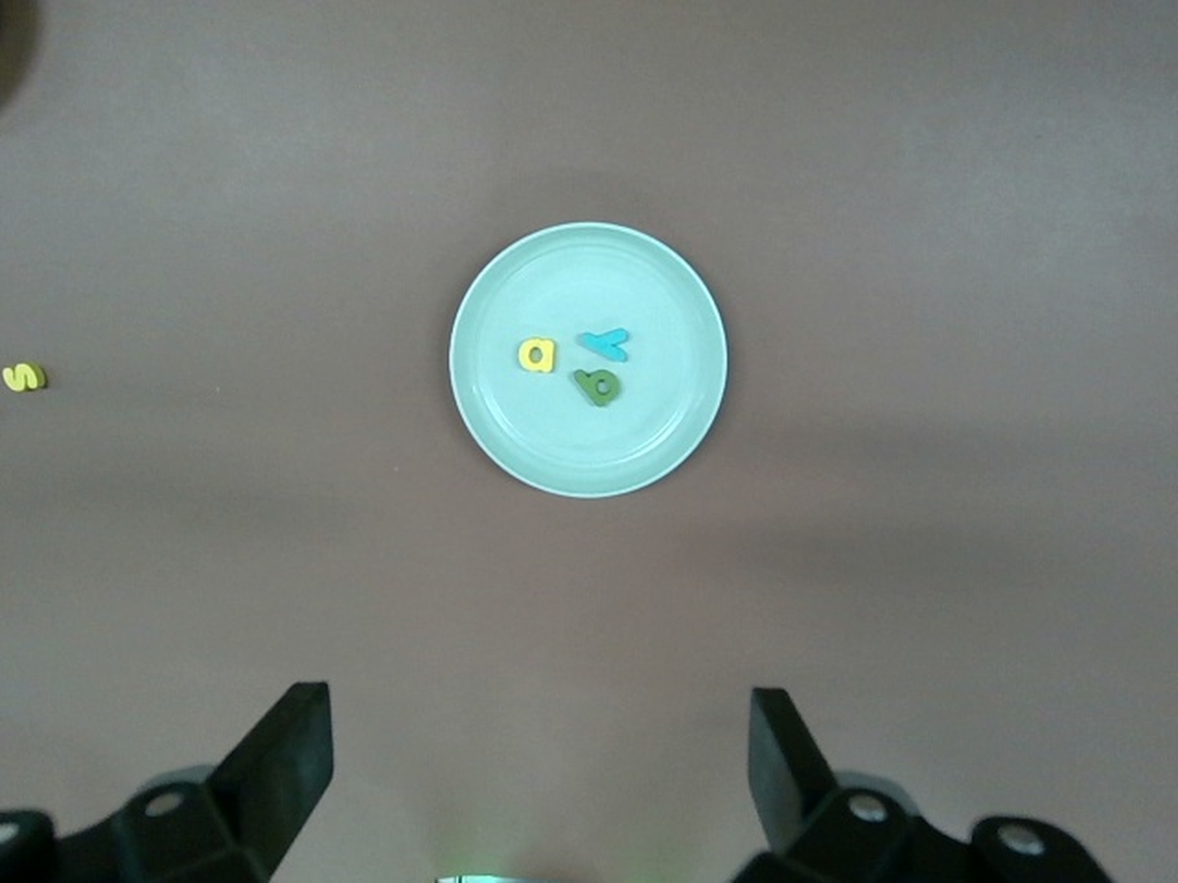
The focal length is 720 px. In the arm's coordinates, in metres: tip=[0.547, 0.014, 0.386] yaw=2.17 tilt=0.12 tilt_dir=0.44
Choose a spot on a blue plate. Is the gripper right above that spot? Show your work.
Blue plate: pixel (586, 341)
Where the gripper would land: (583, 406)
Gap right in the image ≈ 0.002 m
Gap up in the image ≈ 0.049 m
Image right, in the arm's axes = (cos(yaw), sin(yaw)) = (cos(2.17), sin(2.17)) = (-0.564, 0.826)
Image up, in the arm's axes = (-sin(yaw), cos(yaw)) = (-0.826, -0.564)
Move = gap right * image right + gap up * image up = 0.002 * (-0.564, 0.826) + 0.049 * (-0.826, -0.564) = (-0.042, -0.026) m
New position = tip + move = (0.547, 0.014) + (-0.042, -0.026) = (0.505, -0.012) m
Distance to move = sqrt((-0.042)^2 + (-0.026)^2) = 0.049 m
Lined up (within 0.02 m)? 0.049 >= 0.02, so no
